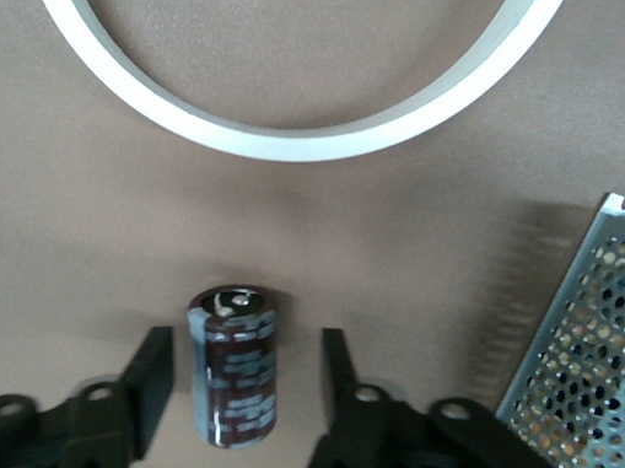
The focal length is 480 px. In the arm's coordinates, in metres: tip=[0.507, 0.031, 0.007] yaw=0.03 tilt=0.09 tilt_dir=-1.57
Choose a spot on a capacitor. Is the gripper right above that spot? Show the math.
Capacitor: at (231, 318)
Going straight down, the gripper lands at: (245, 369)
Error right in the picture ≈ -0.003 m
Error up in the picture ≈ 0.023 m
Picture right, in the arm's axes = (cos(yaw), sin(yaw)) = (cos(0.03), sin(0.03)) = (1.000, 0.030)
Picture up, in the arm's axes = (-sin(yaw), cos(yaw)) = (-0.030, 1.000)
Move = error right × picture right + error up × picture up = -0.003 × (1.000, 0.030) + 0.023 × (-0.030, 1.000) = (-0.004, 0.023) m
New position = tip + move = (0.507, 0.031) + (-0.004, 0.023) = (0.503, 0.054) m
Distance to move = √((-0.004)² + 0.023²) = 0.023 m
Lined up (within 0.02 m)? 0.023 ≥ 0.02, so no
